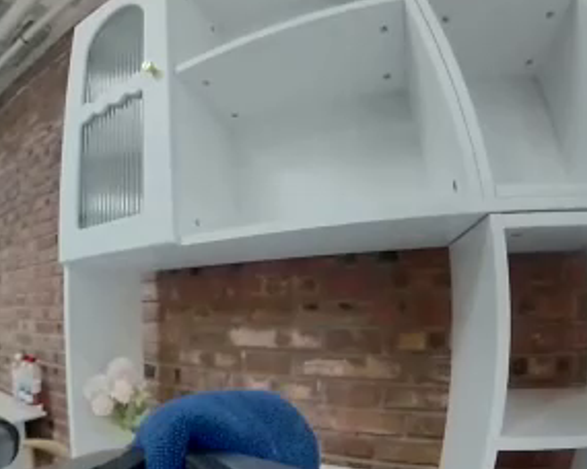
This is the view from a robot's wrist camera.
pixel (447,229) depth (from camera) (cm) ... 45
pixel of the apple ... not found
